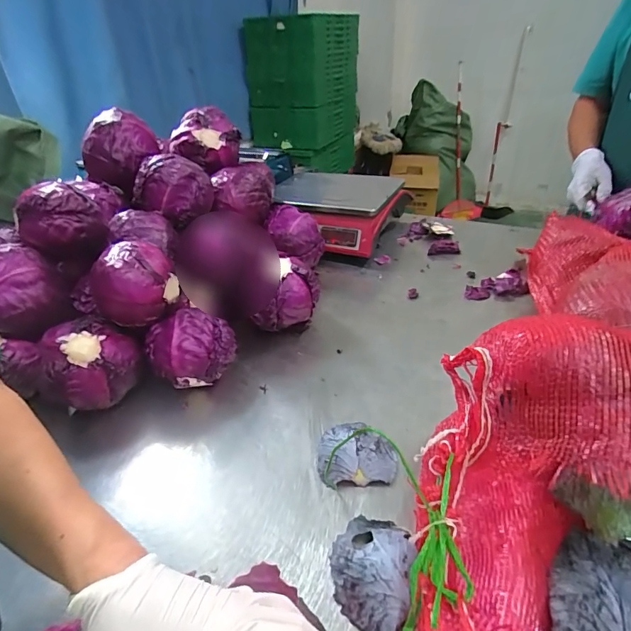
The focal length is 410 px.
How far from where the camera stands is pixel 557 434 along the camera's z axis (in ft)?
1.081

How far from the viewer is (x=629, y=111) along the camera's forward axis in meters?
0.628

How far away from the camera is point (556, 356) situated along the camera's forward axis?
0.332m

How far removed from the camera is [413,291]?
26.43 inches

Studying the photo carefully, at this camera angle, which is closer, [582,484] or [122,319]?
[582,484]

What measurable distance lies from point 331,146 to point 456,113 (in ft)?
1.641

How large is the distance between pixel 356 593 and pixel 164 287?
14.58 inches

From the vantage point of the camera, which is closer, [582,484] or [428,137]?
[582,484]

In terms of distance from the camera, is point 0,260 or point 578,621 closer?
point 578,621

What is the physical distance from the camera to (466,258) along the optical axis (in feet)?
2.417

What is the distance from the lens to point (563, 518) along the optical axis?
0.350 metres

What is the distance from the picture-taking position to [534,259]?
1.887ft

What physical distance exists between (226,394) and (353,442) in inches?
7.58

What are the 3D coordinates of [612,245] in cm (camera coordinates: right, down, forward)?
(35.9, -8.5, 49.1)

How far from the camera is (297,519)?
400 millimetres

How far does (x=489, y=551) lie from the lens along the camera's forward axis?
334 millimetres

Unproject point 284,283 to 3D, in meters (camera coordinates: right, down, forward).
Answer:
(-0.043, -0.044, 0.562)

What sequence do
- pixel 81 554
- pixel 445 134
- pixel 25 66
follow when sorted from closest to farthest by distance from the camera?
pixel 81 554 → pixel 25 66 → pixel 445 134

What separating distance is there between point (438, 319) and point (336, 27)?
0.847 m

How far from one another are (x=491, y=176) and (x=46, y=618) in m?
1.995

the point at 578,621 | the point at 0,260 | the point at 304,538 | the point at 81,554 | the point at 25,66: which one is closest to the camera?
the point at 81,554

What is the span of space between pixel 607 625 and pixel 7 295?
2.074 ft

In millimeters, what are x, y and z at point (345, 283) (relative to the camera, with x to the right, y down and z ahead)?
(55, -59, 736)
